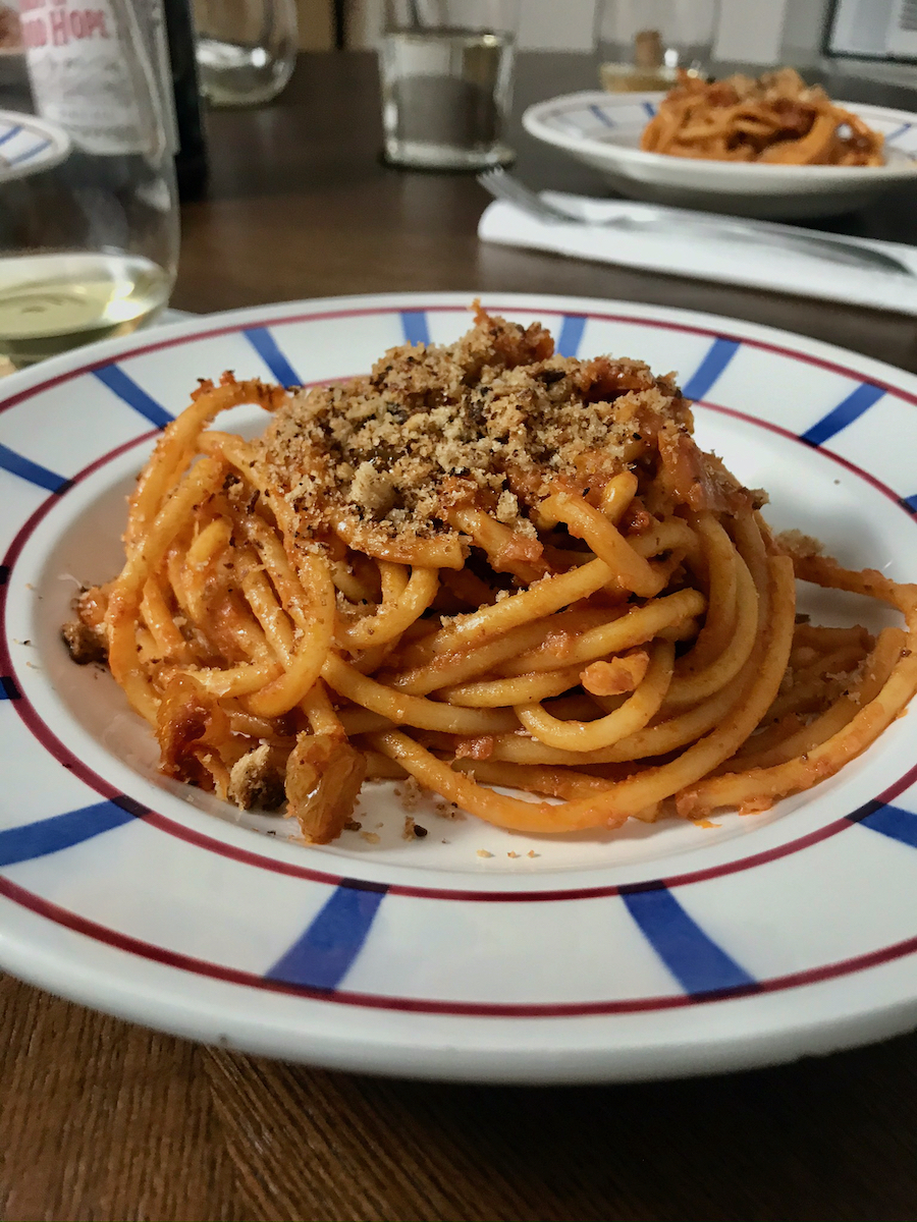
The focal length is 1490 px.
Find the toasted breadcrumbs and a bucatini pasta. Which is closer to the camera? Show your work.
Toasted breadcrumbs: at (457, 433), depth ≈ 33.4 cm
Bucatini pasta: at (760, 122), depth ≈ 64.1 cm
Compare the depths: 33.4 < 64.1
Closer: toasted breadcrumbs
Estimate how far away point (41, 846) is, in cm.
25.5
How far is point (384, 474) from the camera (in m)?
0.330
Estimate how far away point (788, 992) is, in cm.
23.1
